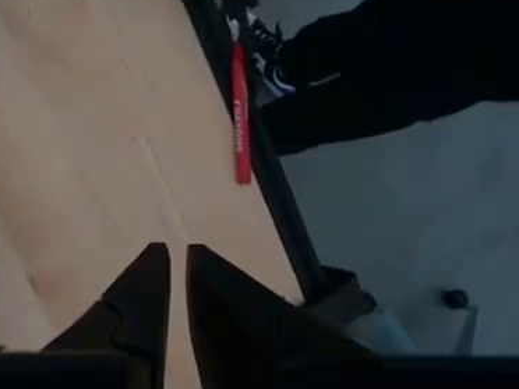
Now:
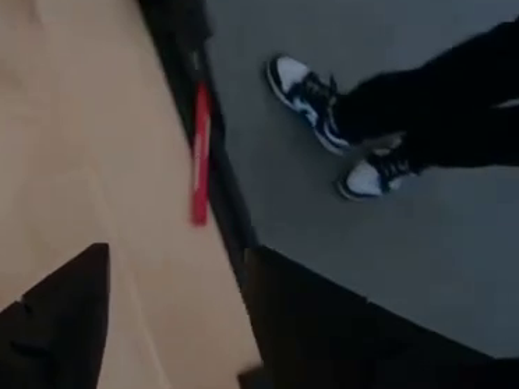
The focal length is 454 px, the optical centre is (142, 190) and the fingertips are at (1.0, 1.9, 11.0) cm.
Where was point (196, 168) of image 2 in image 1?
[238, 131]
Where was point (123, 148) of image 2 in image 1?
[171, 118]
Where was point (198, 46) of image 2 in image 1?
[239, 15]
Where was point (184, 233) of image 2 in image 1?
[232, 192]
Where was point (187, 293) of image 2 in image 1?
[239, 247]
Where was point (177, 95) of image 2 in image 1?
[211, 60]
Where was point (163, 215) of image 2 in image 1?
[213, 178]
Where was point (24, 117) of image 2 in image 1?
[75, 94]
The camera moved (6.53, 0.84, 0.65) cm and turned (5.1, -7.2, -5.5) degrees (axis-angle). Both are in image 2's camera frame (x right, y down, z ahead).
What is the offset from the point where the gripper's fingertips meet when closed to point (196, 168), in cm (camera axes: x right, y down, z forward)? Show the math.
Same point in image 1: (238, 131)
Lens distortion: small
Corrected for the turn = (238, 131) rotated by (-5.1, 7.2, 5.5) degrees = (302, 183)
Shift in x = 302 - 196 = 106 px
Pixels from centre = 302 - 142 = 160 px
Depth = (focal length * move right - pixels from centre * move ahead) / shift = (454 * 6.53 - 160 * 0.65) / 106 = (2964.62 - 104) / 106 = 2860.62 / 106 = 27.0 cm
Right of the camera = (x - centre x) * depth / focal length = (196 - 142) * 27.0 / 454 = 3.2 cm
Down from the camera = (y - centre y) * depth / focal length = (168 - 190) * 27.0 / 454 = -1.3 cm
Offset = (right, down, depth) - fingertips = (3.2, -1.3, 27.0) - (1.0, 1.9, 11.0) = (2.2, -3.2, 16.0) cm
If I closed now, would that point be between the fingertips? no
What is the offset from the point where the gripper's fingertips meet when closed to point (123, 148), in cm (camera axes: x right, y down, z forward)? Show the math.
Same point in image 1: (171, 118)
Lens distortion: small
Corrected for the turn = (171, 118) rotated by (-5.1, 7.2, 5.5) degrees = (233, 164)
Shift in x = 233 - 123 = 110 px
Pixels from centre = 233 - 142 = 91 px
Depth = (focal length * move right - pixels from centre * move ahead) / shift = (454 * 6.53 - 91 * 0.65) / 110 = (2964.62 - 59.15) / 110 = 2905.47 / 110 = 26.4 cm
Right of the camera = (x - centre x) * depth / focal length = (123 - 142) * 26.4 / 454 = -1.1 cm
Down from the camera = (y - centre y) * depth / focal length = (148 - 190) * 26.4 / 454 = -2.4 cm
Offset = (right, down, depth) - fingertips = (-1.1, -2.4, 26.4) - (1.0, 1.9, 11.0) = (-2.1, -4.3, 15.4) cm
If I closed now, would that point be between the fingertips? no
